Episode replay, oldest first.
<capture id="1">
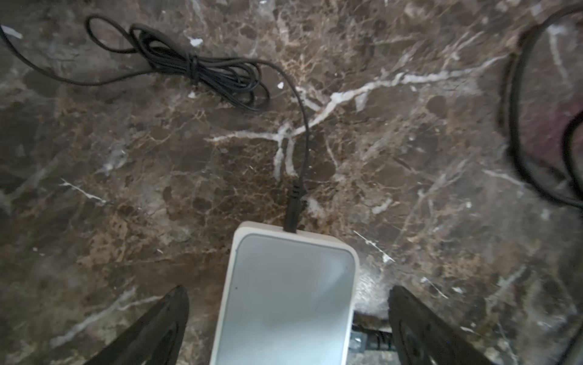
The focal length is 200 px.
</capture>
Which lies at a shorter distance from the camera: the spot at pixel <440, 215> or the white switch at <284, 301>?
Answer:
The white switch at <284, 301>, it seems.
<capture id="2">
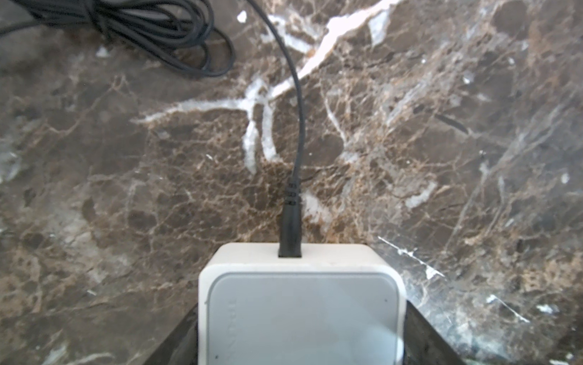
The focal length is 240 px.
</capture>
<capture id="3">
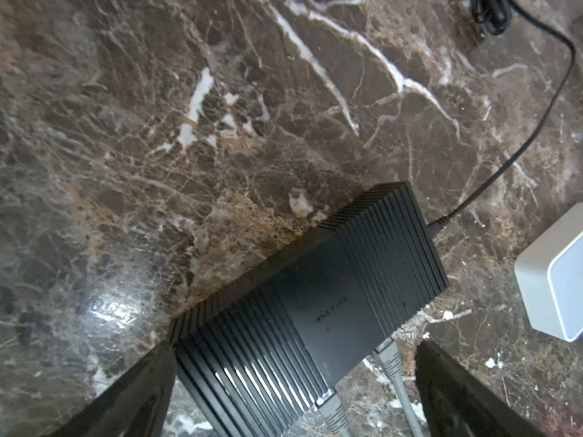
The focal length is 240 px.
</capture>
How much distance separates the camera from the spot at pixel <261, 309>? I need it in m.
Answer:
0.109m or so.
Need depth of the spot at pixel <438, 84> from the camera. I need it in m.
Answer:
0.169m from the camera.
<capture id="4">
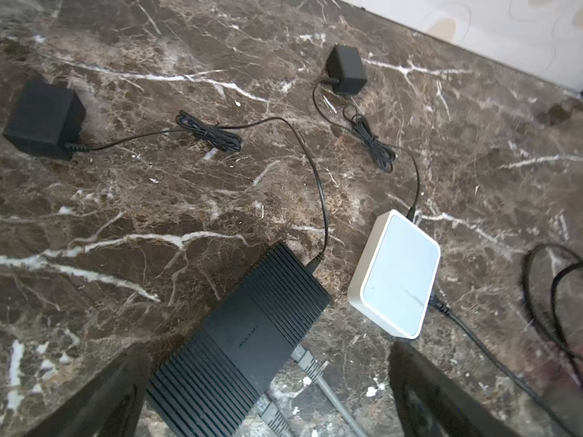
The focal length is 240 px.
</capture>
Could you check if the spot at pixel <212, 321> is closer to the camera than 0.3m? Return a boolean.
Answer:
True
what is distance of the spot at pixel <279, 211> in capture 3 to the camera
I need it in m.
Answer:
Roughly 0.138m from the viewpoint.
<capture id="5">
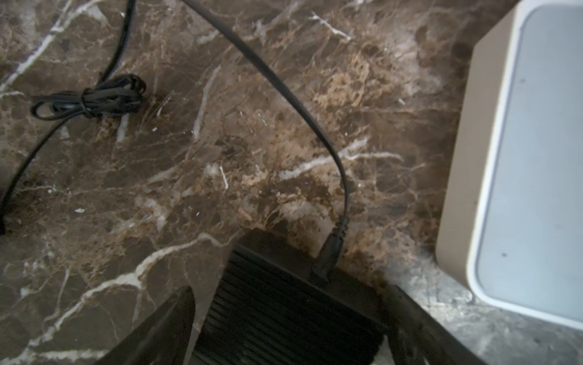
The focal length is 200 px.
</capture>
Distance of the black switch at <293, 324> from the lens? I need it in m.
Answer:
Roughly 0.082m from the viewpoint.
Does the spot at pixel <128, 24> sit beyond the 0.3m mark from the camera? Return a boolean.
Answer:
False
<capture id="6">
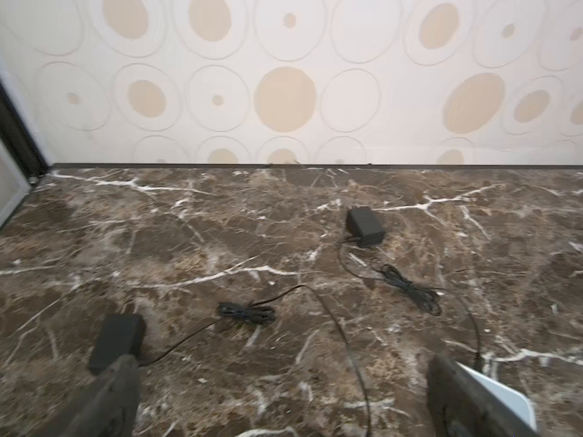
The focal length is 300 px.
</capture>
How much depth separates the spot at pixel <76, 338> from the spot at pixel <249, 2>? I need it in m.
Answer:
About 0.086m further away.
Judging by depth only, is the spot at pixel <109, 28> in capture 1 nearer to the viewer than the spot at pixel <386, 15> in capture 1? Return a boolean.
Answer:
True
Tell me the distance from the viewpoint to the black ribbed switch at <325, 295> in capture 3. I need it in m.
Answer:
Looks like 0.118m.
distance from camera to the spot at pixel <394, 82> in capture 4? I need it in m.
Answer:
0.374m from the camera.
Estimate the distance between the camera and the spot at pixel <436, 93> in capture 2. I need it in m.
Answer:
0.099m from the camera.
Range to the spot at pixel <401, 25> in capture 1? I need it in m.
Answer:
0.146m.
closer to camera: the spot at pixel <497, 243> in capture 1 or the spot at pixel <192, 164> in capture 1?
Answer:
The closer one is the spot at pixel <192, 164> in capture 1.
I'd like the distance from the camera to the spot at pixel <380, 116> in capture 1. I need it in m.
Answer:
0.141m or so.
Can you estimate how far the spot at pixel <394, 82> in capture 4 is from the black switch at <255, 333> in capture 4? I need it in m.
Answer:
It comes to 0.371m.
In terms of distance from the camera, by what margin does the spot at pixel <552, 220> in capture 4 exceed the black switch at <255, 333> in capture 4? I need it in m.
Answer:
Approximately 0.224m.
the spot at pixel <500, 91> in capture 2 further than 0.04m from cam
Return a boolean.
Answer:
True
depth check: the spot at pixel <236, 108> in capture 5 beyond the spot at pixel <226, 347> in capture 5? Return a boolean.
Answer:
True
